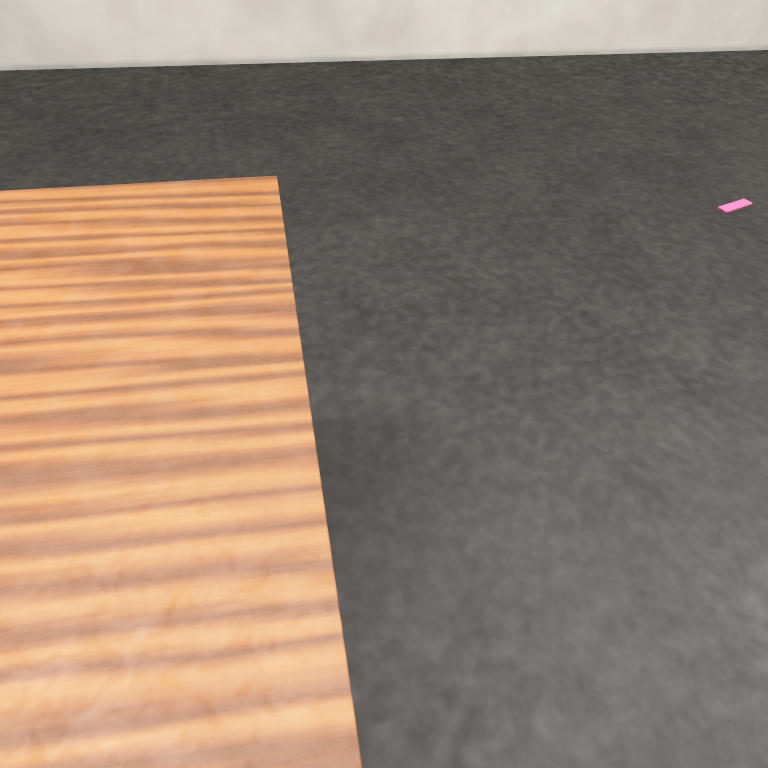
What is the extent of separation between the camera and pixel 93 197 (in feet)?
4.120

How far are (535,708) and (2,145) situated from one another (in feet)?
10.925

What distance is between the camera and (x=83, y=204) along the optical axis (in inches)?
48.66

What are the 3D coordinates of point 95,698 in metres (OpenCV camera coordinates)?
(-0.280, 0.305, 0.608)

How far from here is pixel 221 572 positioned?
2.312 ft

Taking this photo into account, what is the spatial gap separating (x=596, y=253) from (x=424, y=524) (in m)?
1.510

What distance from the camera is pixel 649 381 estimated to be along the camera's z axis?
6.782ft

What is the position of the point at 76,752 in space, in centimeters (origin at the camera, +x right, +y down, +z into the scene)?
(-28.2, 33.8, 57.6)

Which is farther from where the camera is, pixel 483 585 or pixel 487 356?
pixel 487 356

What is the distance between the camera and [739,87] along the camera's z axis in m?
3.962

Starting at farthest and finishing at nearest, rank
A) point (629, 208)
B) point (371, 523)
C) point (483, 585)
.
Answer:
point (629, 208) > point (371, 523) > point (483, 585)

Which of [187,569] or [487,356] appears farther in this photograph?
[487,356]

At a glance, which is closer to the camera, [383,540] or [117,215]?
[117,215]

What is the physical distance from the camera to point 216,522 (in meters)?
0.749

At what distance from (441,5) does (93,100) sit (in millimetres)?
2157

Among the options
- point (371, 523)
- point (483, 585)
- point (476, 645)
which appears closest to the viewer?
point (476, 645)

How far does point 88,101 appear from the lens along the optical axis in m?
3.443

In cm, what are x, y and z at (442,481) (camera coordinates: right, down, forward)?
(16.4, 27.3, 175.5)

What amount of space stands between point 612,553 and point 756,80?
3.882m

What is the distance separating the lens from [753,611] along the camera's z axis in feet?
4.990

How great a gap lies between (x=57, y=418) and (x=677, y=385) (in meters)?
1.854

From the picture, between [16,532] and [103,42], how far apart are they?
3.885 metres

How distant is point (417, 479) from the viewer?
175.6 centimetres
